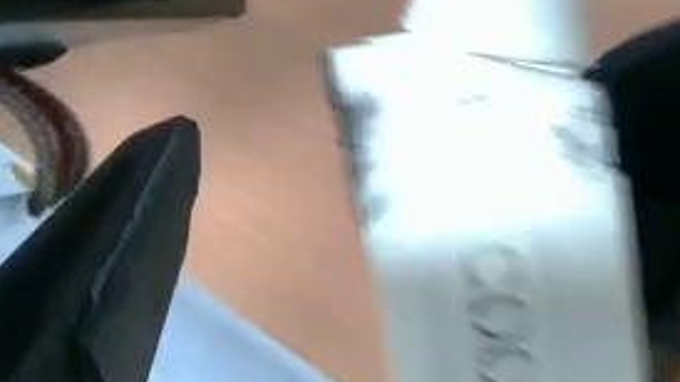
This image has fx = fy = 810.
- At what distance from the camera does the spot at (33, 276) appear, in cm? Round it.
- roughly 10 centimeters
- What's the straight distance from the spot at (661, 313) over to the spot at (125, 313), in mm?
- roughly 176 millimeters
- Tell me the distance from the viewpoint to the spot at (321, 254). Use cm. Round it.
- roughly 51 centimeters
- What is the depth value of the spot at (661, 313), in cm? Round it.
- roughly 23 centimeters
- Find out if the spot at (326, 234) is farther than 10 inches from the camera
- yes
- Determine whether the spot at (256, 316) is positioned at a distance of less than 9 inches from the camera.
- no
